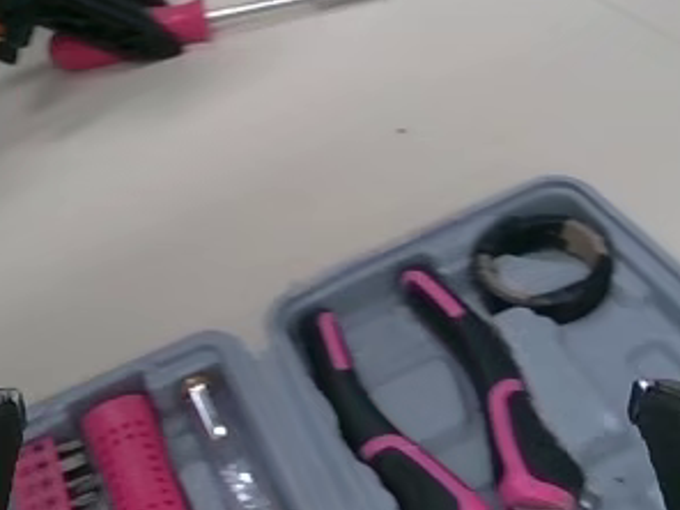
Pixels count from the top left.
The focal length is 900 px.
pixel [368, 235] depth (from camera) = 34.4 cm
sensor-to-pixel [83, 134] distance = 42.9 cm
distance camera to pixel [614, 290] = 29.1 cm
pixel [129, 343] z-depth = 32.4 cm
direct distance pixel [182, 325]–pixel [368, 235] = 7.7 cm
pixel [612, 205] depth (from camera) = 31.0 cm
